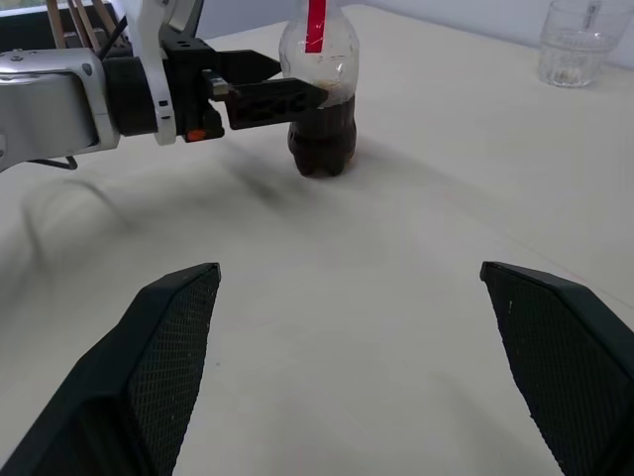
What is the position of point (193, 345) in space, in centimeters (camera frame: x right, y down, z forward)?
(-2.5, 2.3, 8.3)

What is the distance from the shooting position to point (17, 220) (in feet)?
1.044

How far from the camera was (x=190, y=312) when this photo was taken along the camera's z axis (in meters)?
0.082

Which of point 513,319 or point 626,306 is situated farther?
point 626,306

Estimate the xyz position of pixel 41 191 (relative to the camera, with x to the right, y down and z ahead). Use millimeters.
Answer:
(-244, -42, 347)

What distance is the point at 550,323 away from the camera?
7.6 centimetres

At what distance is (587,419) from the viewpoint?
65 mm

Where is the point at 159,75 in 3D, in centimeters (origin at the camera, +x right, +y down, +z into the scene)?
(-9.4, -10.1, 23.9)

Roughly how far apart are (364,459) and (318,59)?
0.801 ft

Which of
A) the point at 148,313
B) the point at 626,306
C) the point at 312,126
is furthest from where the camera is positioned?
the point at 312,126

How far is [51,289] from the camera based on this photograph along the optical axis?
0.262 m

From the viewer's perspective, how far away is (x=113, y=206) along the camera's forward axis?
0.324 m

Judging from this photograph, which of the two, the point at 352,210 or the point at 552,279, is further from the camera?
the point at 352,210

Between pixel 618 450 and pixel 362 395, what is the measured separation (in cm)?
14.1

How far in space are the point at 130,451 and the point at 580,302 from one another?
0.272ft

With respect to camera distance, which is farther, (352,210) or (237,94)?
(352,210)

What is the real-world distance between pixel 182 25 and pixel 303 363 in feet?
0.754

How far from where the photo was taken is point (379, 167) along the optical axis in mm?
347

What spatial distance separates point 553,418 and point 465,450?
10.6cm

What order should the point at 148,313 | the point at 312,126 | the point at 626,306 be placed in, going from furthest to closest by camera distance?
the point at 312,126, the point at 626,306, the point at 148,313

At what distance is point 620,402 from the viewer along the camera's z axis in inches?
2.31

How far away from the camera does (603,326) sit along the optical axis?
0.217 ft

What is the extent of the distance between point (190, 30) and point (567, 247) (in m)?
0.299
